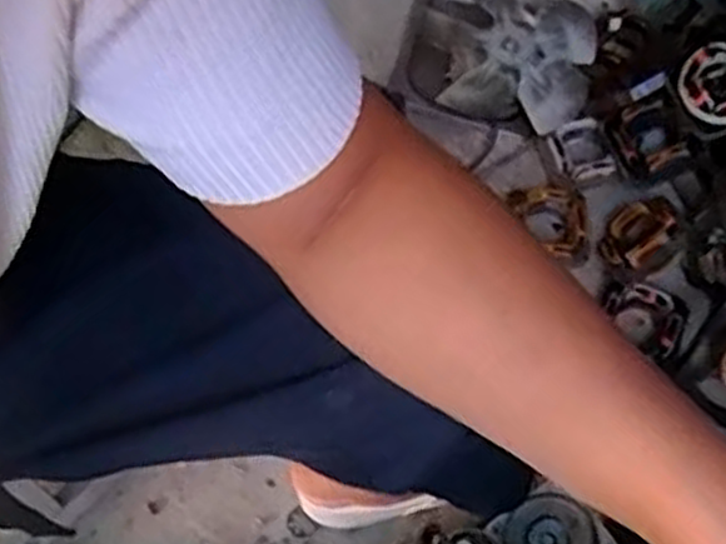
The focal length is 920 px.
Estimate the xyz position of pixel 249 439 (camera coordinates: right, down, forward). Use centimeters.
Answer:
(-5.9, 8.8, 47.5)

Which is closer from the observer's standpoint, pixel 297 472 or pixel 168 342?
pixel 168 342

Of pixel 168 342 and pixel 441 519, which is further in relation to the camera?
pixel 441 519

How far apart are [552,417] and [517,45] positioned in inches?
27.75

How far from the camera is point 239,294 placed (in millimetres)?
455

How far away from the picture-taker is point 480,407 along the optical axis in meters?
0.348

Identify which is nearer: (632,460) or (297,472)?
(632,460)

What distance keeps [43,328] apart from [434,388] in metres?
0.246

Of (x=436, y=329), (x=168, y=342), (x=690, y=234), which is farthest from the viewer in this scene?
(x=690, y=234)

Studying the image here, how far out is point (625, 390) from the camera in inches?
12.47

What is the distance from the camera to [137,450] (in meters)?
0.492

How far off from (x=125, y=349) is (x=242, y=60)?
23.5 cm

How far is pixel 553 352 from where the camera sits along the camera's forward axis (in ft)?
1.072

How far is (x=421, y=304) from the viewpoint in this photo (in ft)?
1.132

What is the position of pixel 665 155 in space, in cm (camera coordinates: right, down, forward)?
(29.8, -11.4, 93.4)

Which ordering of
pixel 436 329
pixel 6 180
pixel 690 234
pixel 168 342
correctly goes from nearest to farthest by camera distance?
pixel 6 180 < pixel 436 329 < pixel 168 342 < pixel 690 234

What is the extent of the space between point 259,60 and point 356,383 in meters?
0.176

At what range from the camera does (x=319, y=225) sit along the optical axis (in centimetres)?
35.5

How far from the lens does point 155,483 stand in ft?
2.797

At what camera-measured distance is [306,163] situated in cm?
33.3

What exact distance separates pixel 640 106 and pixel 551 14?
5.62 inches

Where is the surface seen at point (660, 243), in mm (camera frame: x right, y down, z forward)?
(284, -27, 899)

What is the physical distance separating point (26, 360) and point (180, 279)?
0.340 ft
